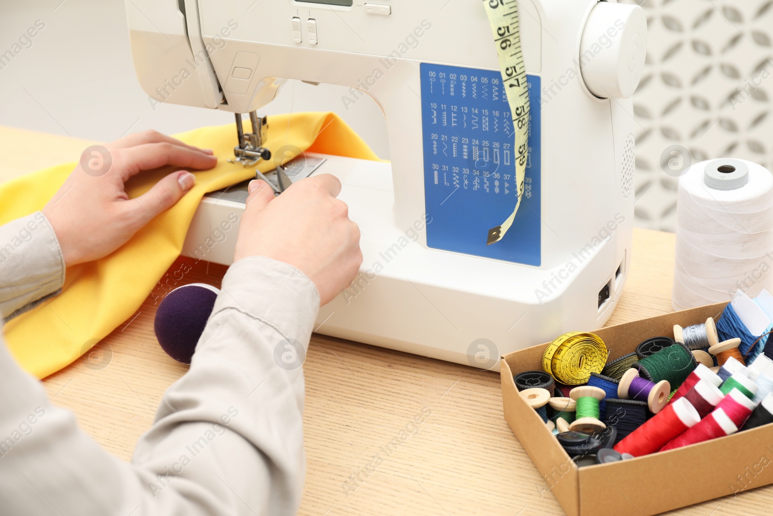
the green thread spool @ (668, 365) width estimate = 0.03 metres
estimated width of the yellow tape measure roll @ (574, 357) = 0.05 metres
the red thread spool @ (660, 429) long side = 0.07 metres
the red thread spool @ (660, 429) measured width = 0.02 metres
